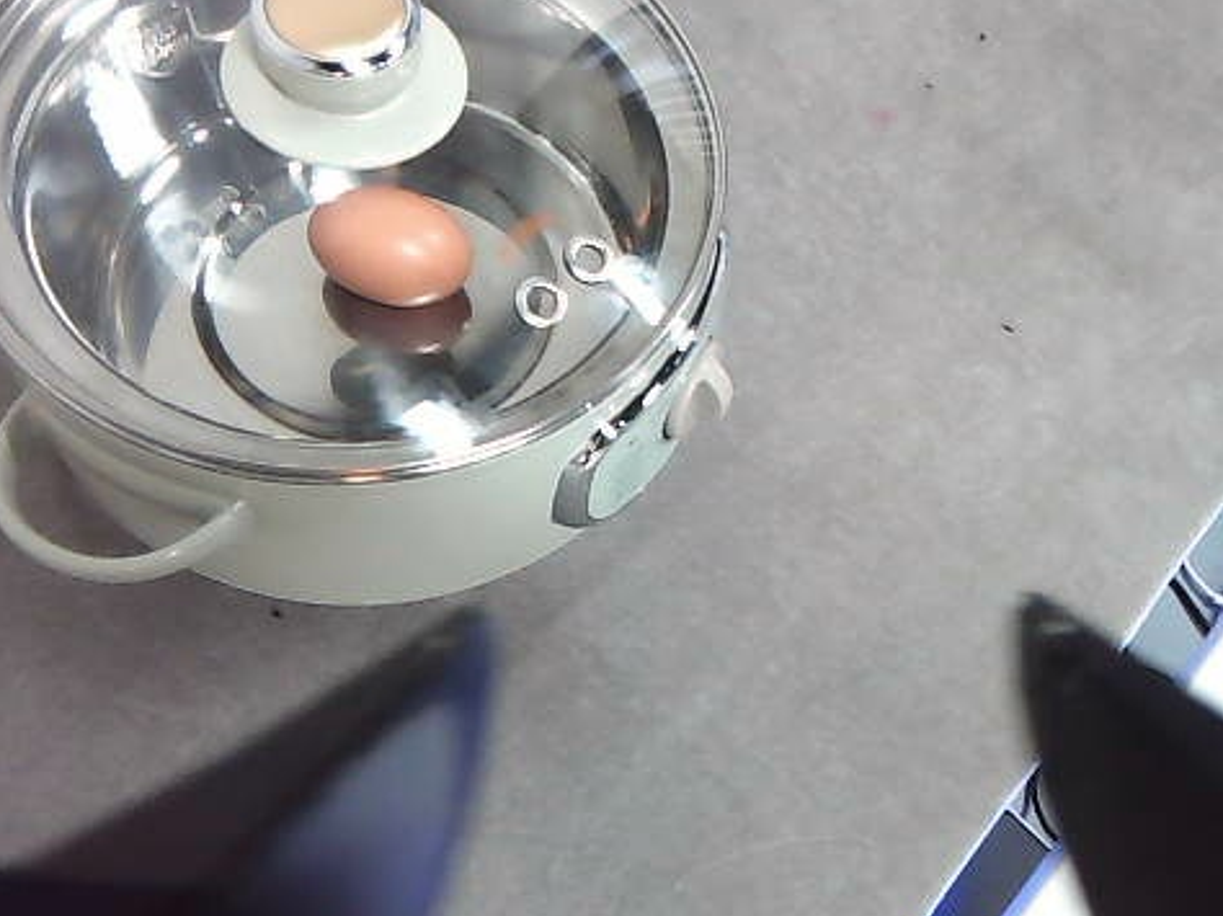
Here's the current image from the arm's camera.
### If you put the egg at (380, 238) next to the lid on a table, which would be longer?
lid

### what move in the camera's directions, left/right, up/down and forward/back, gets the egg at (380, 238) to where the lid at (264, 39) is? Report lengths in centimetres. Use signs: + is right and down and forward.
(-0.3, -4.3, -9.1)

